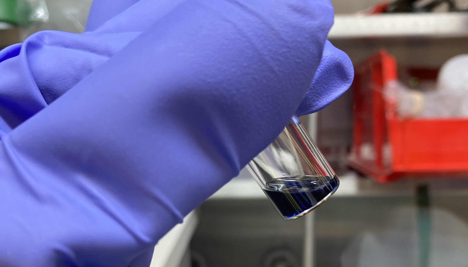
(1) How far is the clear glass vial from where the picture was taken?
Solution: 6.8 centimeters
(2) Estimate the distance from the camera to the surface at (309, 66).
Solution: 5.8 centimeters
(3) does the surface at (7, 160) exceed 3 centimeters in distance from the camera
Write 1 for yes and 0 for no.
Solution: 1
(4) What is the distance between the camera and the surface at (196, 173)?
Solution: 5.7 centimeters
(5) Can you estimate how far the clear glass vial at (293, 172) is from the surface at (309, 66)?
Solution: 2.3 centimeters
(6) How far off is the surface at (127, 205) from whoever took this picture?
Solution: 5.5 centimeters
